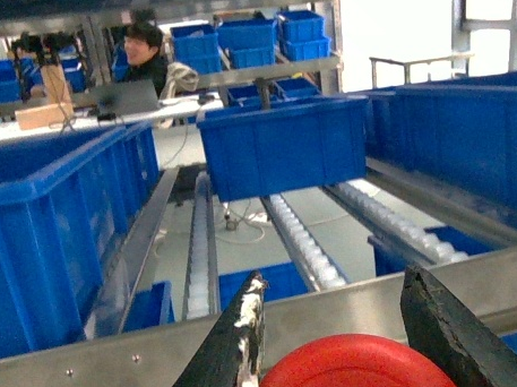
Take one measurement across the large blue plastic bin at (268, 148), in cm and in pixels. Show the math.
Physical span ~ 32.5 cm
Edge pixels: (206, 157), (363, 135)
Span in the image = sqrt((363 - 206)**2 + (157 - 135)**2) = 159 px
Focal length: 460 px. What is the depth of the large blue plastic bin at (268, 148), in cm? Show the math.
Depth = focal length * physical span / span in the image = 460 * 32.5 / 159 = 94.0 cm
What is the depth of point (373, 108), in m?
1.07
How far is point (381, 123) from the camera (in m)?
1.05
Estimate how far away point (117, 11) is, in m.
1.12
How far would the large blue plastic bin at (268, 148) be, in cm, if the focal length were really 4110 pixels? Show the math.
Depth = focal length * physical span / span in the image = 4110 * 32.5 / 159 = 840.1 cm
